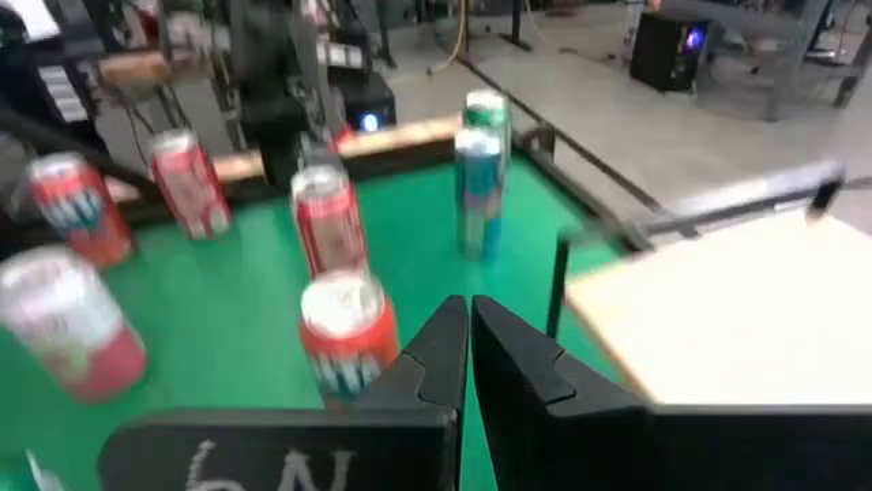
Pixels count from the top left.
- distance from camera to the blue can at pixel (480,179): 0.45 m.
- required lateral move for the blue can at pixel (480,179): Right.
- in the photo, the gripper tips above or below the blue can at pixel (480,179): Below.
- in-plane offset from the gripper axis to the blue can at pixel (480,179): 0.04 m right, 0.04 m down.
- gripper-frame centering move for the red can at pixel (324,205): 0.11 m left, 0.05 m down.
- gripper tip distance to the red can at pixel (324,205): 0.32 m.
